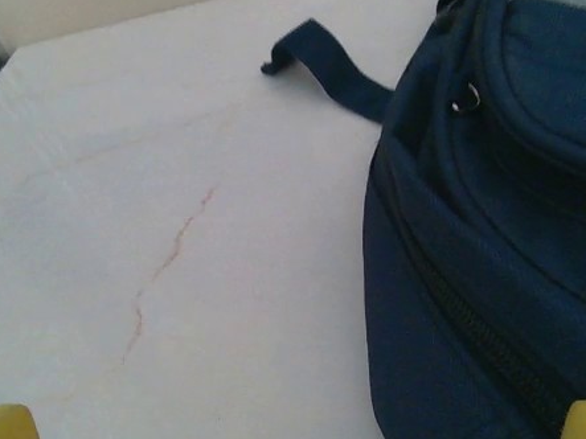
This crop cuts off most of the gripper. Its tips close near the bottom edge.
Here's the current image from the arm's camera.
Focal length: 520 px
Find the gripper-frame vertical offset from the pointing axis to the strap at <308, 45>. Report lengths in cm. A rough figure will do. Up by 4 cm
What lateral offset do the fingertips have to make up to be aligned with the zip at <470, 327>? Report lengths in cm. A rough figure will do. Right by 5 cm
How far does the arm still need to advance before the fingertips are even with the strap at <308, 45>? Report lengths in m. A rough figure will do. About 0.24 m
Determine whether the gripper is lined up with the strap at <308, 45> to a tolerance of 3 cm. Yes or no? No
